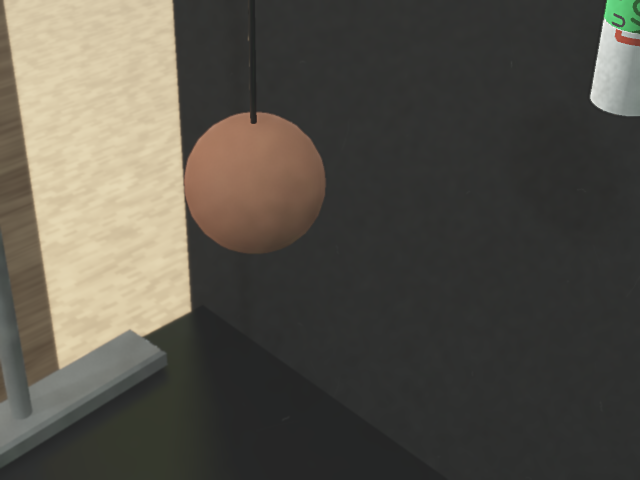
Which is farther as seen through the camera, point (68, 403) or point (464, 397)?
point (68, 403)

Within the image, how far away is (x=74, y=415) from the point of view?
536 millimetres

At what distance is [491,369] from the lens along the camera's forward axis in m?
0.461

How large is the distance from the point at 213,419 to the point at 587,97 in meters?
0.266

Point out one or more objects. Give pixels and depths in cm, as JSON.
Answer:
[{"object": "ball", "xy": [254, 183], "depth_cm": 30.6}]

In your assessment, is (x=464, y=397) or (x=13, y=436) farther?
(x=13, y=436)

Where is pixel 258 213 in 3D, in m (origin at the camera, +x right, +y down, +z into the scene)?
(-0.018, -0.008, 0.309)

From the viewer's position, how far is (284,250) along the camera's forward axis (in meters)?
0.541

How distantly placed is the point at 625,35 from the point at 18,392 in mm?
381

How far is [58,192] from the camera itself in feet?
6.307

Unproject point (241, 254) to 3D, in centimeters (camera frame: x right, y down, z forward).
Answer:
(-4.2, 0.8, 57.2)

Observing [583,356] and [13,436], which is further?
[13,436]

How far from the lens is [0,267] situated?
1.562 ft

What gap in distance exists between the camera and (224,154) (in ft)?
1.014

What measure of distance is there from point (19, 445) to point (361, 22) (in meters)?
0.258

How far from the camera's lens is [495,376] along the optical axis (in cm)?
46.1

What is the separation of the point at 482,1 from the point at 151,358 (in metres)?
0.274

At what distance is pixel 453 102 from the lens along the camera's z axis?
1.371 ft
